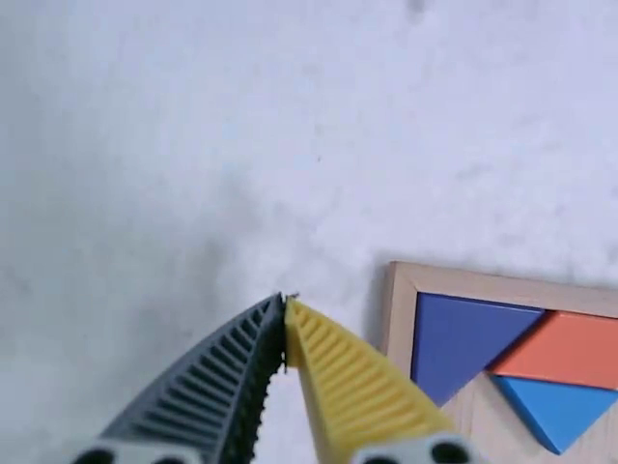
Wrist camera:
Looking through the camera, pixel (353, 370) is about 9.5 cm away.
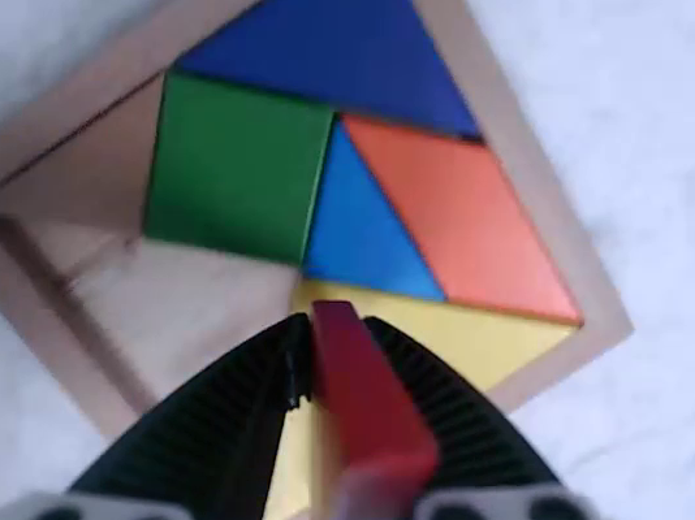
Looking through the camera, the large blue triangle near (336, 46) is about 13.6 cm away.
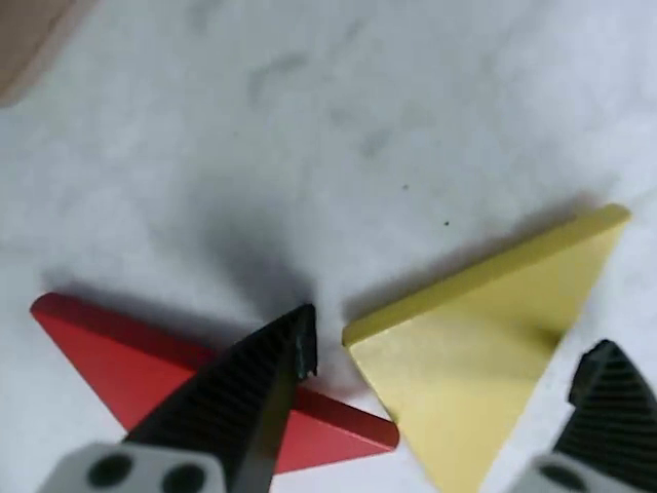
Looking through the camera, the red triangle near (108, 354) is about 11.6 cm away.
